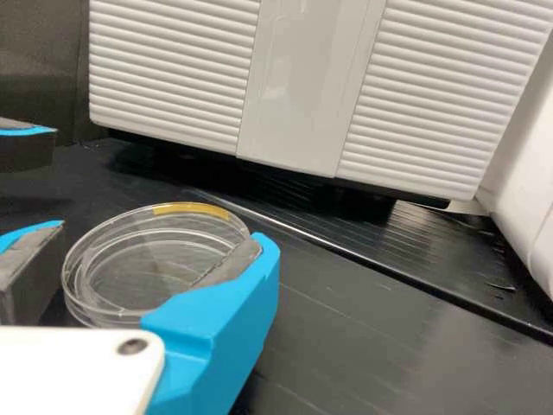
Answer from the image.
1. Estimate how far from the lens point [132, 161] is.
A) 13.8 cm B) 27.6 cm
B
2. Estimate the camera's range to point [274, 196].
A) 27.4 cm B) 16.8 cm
A
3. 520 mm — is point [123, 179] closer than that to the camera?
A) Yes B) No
A
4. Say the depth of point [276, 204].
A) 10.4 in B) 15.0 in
A
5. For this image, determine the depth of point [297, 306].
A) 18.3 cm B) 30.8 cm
A
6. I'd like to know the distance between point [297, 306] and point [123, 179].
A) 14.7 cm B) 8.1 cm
A
